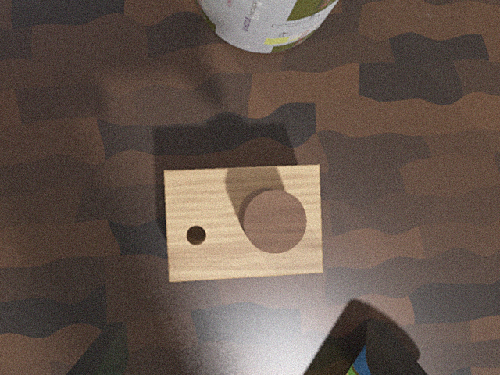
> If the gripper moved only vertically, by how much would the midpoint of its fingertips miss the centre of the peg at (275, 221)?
approximately 1.0 in
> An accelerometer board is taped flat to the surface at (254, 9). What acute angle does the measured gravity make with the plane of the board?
approximately 0°
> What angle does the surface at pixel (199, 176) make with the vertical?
approximately 90°
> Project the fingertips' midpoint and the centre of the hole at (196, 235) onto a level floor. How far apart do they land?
approximately 0.7 in
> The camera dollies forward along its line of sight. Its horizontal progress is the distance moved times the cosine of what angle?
approximately 84°
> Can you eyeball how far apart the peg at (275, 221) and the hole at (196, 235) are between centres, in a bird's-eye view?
approximately 1.2 in
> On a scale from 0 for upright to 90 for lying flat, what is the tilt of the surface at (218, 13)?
approximately 0°
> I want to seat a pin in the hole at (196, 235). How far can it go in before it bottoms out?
approximately 0.6 in
